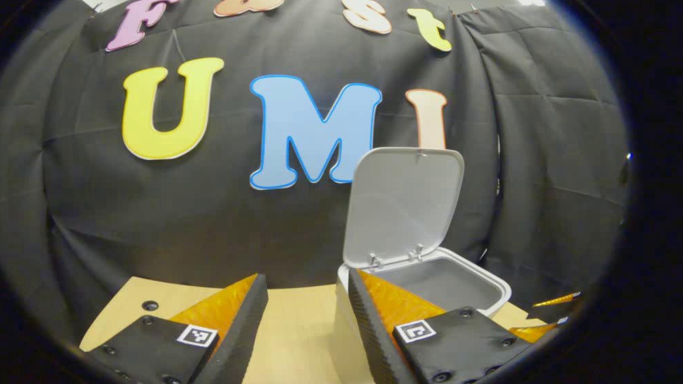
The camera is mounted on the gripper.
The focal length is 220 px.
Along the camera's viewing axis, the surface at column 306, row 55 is 510 millimetres out.
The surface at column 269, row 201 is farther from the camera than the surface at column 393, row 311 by 456 millimetres.
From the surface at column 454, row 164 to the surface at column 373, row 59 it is 484 millimetres.
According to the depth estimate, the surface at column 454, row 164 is 360 millimetres from the camera.
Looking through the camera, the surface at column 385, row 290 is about 115 millimetres away.
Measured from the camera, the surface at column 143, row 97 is 367 millimetres away.
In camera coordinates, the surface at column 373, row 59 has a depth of 581 millimetres.
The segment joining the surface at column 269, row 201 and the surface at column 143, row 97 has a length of 515 millimetres.
